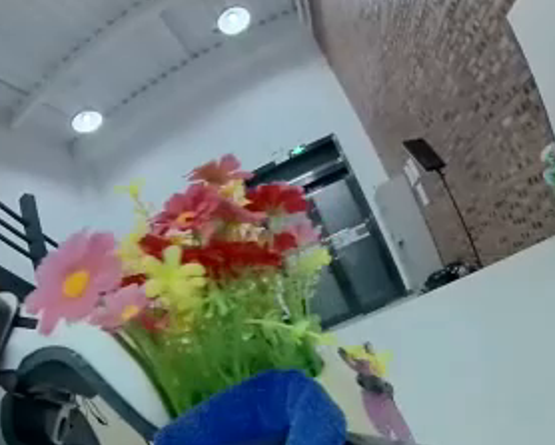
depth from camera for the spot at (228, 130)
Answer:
569.3cm
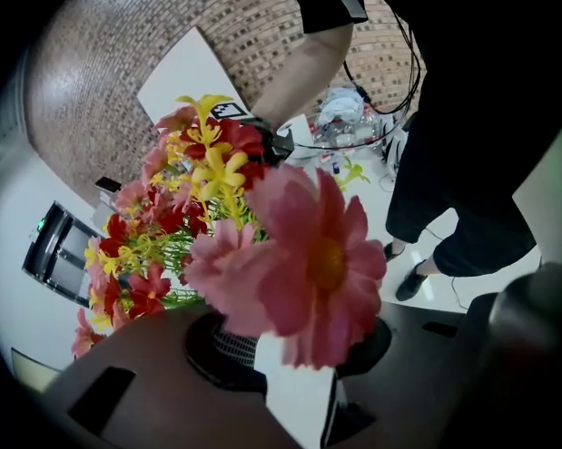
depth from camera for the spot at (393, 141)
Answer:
70.2cm
